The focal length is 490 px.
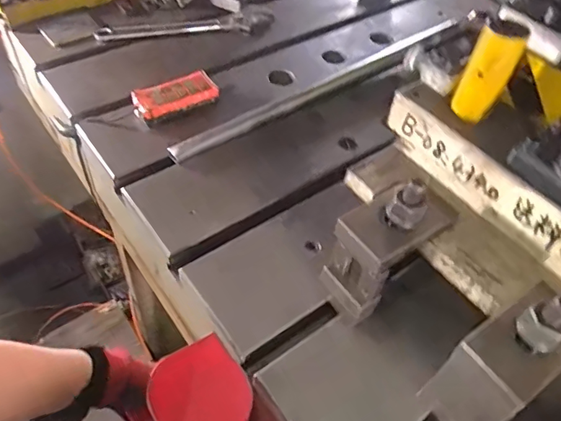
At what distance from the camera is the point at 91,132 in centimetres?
96.9

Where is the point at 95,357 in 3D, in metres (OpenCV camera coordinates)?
(-0.205, 0.163, 0.541)

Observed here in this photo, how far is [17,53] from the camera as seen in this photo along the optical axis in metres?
1.209

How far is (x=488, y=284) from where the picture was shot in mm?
640

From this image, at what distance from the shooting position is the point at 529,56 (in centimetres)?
61.3

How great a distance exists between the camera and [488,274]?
0.637m

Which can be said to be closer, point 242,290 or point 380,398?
point 380,398

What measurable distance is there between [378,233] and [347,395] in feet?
0.693

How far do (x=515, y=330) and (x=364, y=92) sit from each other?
2.268 feet

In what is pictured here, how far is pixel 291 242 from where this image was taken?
32.95 inches

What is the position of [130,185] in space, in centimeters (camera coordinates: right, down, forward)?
(-26.7, -4.4, 85.9)

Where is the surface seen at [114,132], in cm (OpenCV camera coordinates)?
(-33.4, -15.7, 96.7)

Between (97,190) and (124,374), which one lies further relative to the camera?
(97,190)

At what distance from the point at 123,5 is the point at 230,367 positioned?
1100 mm

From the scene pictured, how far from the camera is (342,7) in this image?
54.25 inches

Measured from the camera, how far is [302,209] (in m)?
0.841

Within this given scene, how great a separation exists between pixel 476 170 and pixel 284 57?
0.660 metres

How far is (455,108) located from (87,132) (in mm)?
699

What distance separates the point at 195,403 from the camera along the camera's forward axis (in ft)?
1.881

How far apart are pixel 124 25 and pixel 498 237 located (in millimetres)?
978

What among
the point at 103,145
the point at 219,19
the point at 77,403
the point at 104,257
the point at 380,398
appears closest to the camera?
the point at 77,403

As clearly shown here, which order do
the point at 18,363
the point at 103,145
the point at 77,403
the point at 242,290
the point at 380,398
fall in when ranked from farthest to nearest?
the point at 103,145 → the point at 242,290 → the point at 380,398 → the point at 77,403 → the point at 18,363

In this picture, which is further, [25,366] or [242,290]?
[242,290]
